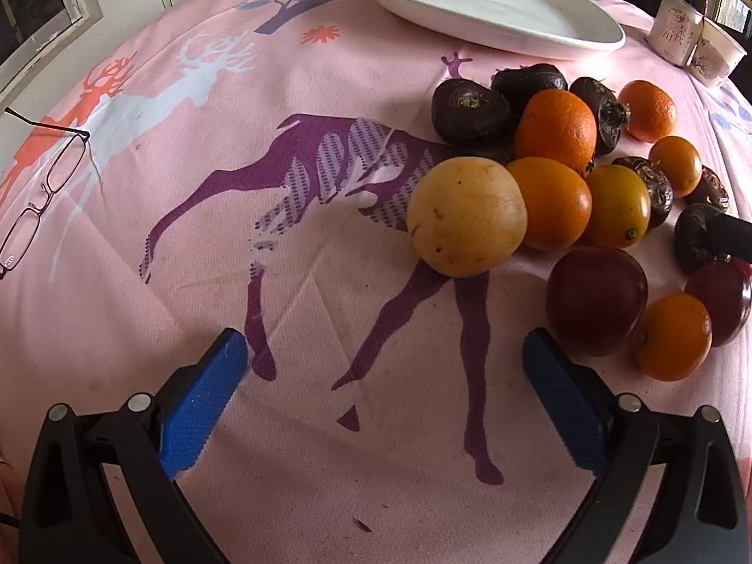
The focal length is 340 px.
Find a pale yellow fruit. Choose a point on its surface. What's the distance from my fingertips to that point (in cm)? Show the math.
Where the fingertips would meet: pixel (383, 326), depth ≈ 13.1 cm
Pale yellow fruit: pixel (465, 213), depth ≈ 10.1 cm
Forward = object depth - fingertip depth = 10.1 - 13.1 = -3.0 cm
Right of the fingertips ≈ 2.5 cm
Down from the fingertips ≈ -4.2 cm
Total distance = √(forward² + right² + down²) = √((-3.0)² + 2.5² + (-4.2)²) = 5.7 cm
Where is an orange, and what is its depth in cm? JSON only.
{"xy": [557, 196], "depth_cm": 11.1}
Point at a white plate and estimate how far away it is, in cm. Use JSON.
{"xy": [496, 5], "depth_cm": 27.8}
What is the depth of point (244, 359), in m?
0.107
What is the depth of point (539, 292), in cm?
12.4
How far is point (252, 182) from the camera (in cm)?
15.2
